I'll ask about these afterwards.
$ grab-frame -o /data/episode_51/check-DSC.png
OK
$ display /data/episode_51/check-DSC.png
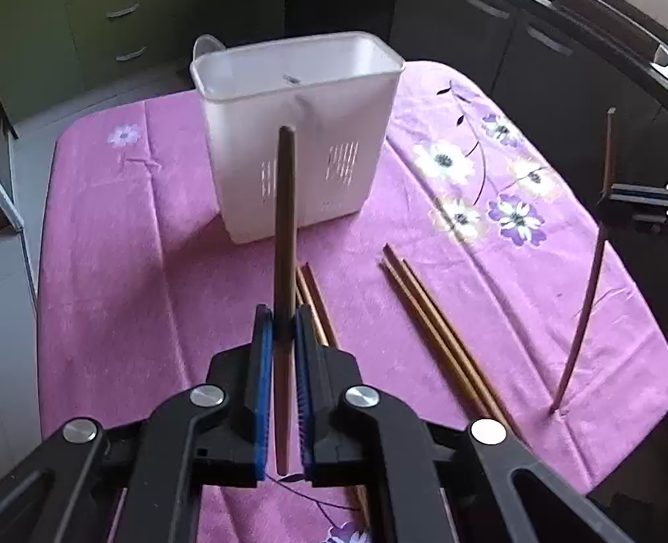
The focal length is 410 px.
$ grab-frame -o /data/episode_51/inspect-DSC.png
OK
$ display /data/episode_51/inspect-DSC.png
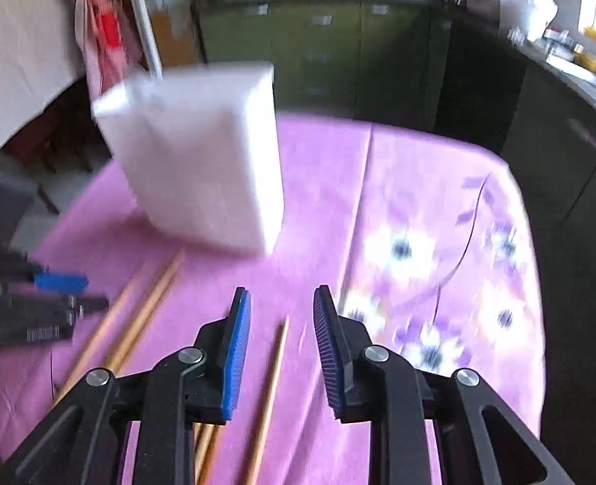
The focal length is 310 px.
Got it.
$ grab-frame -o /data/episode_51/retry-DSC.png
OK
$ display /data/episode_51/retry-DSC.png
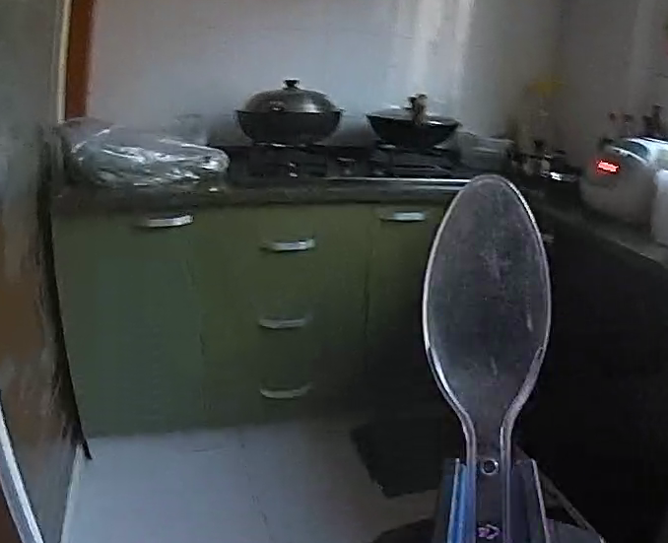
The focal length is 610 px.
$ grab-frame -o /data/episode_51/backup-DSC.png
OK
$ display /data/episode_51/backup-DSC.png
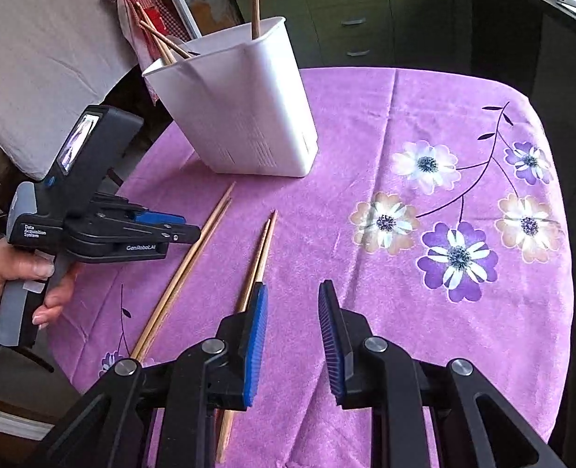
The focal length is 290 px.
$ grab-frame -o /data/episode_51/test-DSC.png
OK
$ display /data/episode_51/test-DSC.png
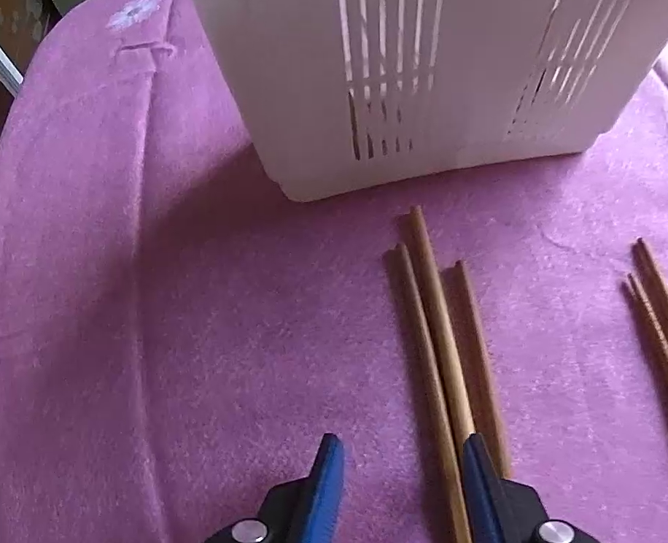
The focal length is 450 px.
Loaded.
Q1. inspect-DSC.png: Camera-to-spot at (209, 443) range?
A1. The depth is 184mm.

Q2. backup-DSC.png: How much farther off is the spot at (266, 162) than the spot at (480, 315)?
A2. Something like 121mm.

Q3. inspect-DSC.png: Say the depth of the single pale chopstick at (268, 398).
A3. I'd estimate 205mm.

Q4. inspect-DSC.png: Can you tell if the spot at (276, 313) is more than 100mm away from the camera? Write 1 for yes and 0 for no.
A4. 1

